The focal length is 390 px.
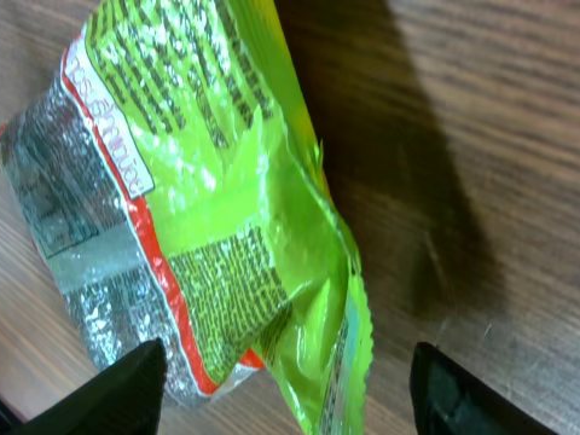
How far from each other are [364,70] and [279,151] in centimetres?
3.0

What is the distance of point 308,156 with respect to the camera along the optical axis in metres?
0.084

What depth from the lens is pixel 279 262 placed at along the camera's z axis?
0.280ft

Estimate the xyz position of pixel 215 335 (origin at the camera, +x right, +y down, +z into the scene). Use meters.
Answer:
(-0.019, 0.031, 0.102)

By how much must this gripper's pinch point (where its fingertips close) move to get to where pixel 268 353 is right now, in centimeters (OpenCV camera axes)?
(-0.5, 0.0, 0.6)

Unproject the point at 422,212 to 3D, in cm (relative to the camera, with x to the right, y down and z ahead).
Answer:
(3.2, -0.1, 9.5)

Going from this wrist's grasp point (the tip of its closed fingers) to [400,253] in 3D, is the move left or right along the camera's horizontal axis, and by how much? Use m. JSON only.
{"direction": "right", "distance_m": 0.029}

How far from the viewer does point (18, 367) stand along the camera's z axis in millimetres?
294

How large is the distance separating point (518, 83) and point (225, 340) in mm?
88

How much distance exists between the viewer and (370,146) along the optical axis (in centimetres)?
9.6

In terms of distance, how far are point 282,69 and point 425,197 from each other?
44 mm

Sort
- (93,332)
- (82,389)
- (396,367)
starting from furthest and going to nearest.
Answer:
(93,332) > (396,367) > (82,389)

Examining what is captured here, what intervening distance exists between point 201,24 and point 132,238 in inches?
2.44

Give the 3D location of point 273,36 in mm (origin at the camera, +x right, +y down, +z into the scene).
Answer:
(-3, -39, 83)

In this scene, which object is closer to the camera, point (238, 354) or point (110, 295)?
point (238, 354)

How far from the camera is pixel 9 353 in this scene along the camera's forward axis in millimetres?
294

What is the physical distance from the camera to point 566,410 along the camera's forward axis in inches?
3.65

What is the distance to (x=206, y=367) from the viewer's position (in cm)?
11.0

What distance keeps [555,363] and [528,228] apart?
0.034m

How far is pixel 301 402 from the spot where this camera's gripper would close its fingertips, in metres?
0.012

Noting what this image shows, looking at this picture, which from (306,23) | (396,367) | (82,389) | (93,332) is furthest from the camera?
(93,332)

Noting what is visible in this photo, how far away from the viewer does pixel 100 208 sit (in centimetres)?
11.6

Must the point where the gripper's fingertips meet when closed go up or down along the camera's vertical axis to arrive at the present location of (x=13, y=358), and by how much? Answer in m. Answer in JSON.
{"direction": "down", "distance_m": 0.072}

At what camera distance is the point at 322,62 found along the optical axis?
3.74 inches

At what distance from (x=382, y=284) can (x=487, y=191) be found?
37 mm

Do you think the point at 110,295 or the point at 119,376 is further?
the point at 110,295

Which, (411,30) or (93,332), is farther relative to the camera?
(93,332)
